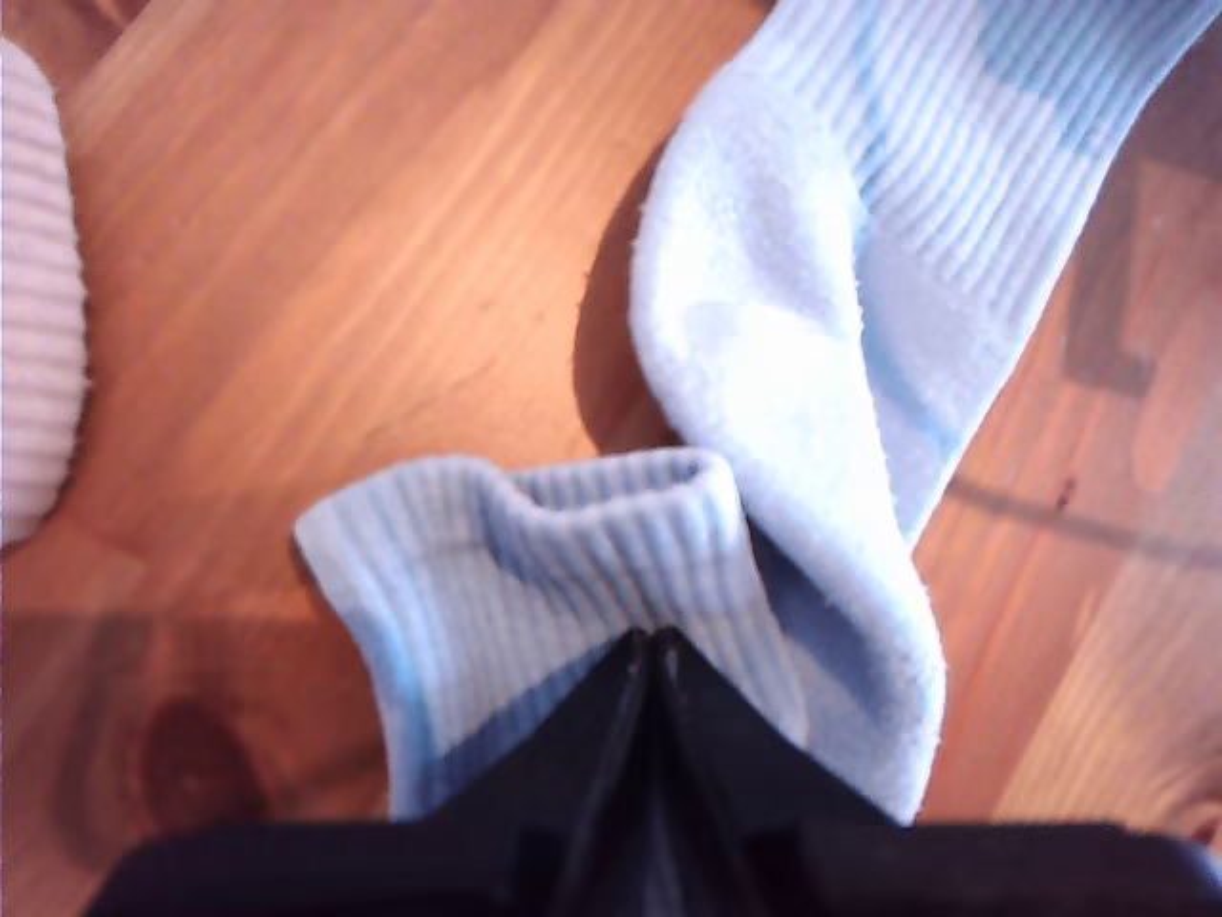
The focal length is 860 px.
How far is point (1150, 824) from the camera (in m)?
0.159
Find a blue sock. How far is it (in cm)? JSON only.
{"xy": [556, 575], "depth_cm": 12.0}
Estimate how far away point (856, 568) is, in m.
0.119
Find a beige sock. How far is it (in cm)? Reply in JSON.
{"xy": [35, 308], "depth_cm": 11.1}
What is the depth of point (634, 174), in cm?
14.2
